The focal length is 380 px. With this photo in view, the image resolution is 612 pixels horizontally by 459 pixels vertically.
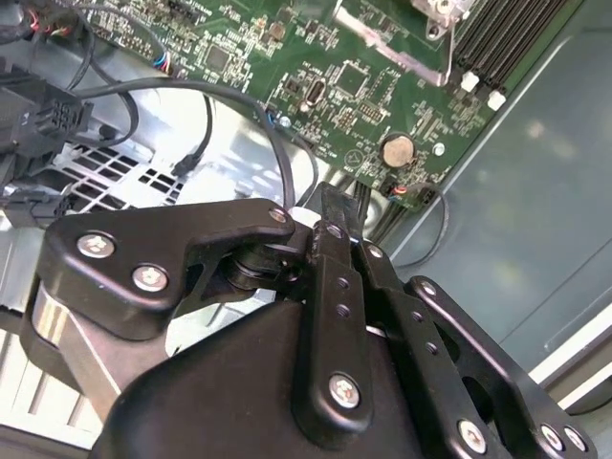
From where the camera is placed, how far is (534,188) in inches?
7.29

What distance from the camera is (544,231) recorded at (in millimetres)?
167

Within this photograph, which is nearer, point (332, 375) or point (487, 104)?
point (332, 375)

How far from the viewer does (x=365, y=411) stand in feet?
0.199

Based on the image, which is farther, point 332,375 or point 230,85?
point 230,85

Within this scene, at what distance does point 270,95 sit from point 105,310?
0.192 metres

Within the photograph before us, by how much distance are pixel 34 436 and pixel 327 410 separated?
14.5 centimetres

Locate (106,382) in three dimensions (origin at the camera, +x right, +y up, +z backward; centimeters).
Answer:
(-3.2, -2.5, -6.1)

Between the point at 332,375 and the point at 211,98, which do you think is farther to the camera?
the point at 211,98

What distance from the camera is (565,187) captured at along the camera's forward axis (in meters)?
0.168

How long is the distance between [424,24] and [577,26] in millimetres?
84

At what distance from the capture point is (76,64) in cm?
23.2

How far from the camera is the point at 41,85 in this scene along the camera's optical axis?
17.4 cm

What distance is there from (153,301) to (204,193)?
0.364ft

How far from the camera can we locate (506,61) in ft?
0.731

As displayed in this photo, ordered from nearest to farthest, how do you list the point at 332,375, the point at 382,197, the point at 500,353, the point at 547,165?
the point at 332,375 → the point at 500,353 → the point at 547,165 → the point at 382,197

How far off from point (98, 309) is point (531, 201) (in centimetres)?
18.9

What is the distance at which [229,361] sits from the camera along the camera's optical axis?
0.065 meters

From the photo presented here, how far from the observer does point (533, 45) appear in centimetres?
22.0

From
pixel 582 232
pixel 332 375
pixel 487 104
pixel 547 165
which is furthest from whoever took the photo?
pixel 487 104

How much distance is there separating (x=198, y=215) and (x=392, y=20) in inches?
7.19

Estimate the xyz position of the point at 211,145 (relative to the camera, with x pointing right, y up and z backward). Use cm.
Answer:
(-6.3, 5.6, -25.8)

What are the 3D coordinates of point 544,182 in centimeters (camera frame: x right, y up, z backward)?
(11.6, 2.2, -18.1)
